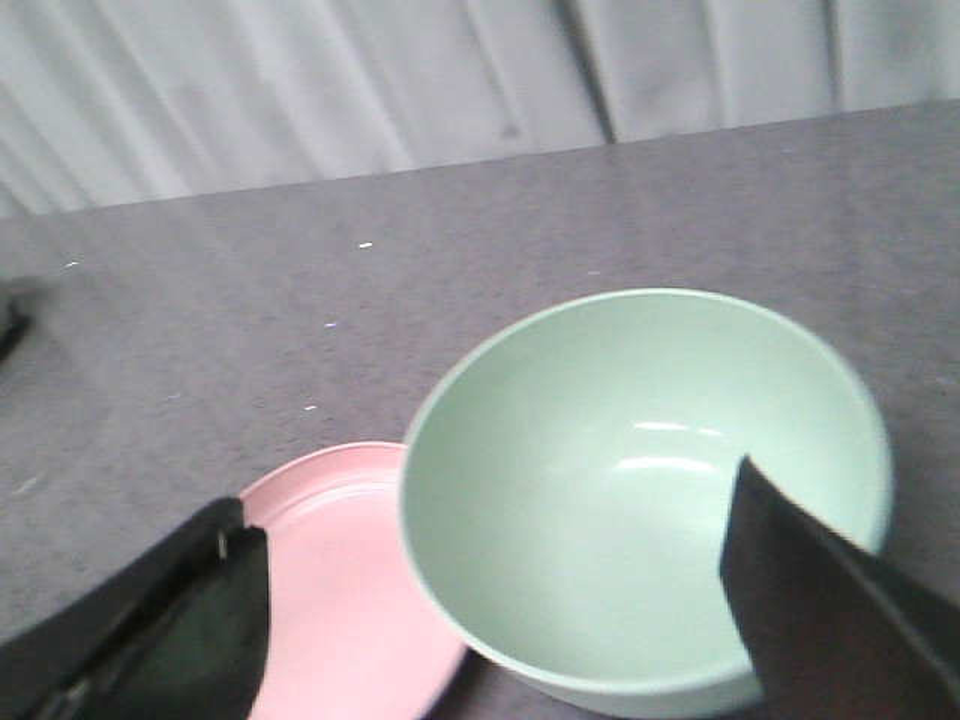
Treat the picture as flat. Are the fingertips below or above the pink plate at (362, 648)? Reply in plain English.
The fingertips appear above the pink plate at (362, 648) in the picture.
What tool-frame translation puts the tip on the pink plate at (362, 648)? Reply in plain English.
Estimate: 63 millimetres to the left, 212 millimetres down and 206 millimetres forward.
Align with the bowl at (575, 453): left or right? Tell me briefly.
From what I can see, right.
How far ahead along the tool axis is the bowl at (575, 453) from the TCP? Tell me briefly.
About 260 millimetres.
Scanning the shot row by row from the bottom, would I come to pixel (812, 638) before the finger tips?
Yes.
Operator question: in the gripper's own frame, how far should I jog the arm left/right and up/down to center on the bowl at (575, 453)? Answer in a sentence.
The in-plane displacement from the gripper axis to the bowl at (575, 453) amounts to 50 millimetres to the right and 128 millimetres down.
